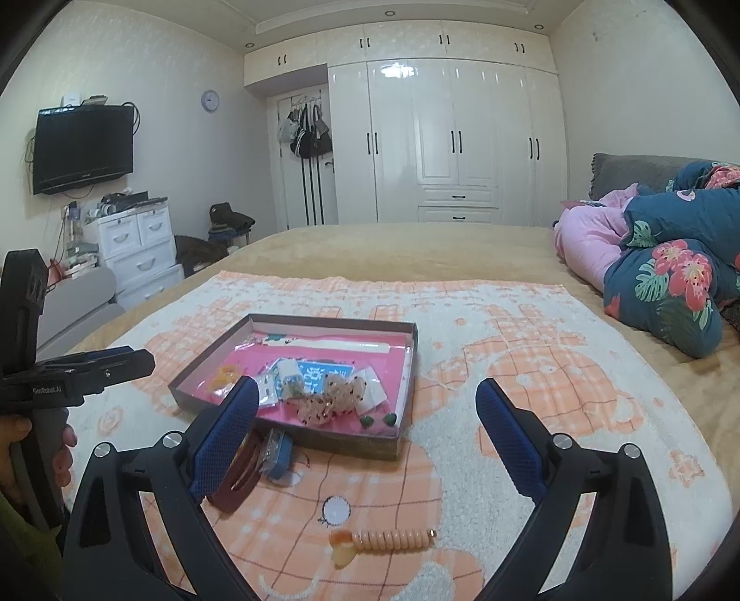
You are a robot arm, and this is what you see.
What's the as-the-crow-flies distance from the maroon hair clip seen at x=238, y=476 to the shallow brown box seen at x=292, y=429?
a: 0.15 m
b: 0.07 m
b

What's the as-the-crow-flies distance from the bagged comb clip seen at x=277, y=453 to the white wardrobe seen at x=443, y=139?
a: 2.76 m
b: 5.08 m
a

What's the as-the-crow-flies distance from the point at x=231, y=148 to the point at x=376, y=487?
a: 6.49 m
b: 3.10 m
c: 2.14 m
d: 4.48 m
b

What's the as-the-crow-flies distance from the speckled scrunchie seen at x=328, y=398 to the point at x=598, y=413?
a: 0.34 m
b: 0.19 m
a

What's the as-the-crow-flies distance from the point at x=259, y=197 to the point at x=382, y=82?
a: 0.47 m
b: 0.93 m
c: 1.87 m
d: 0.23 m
c

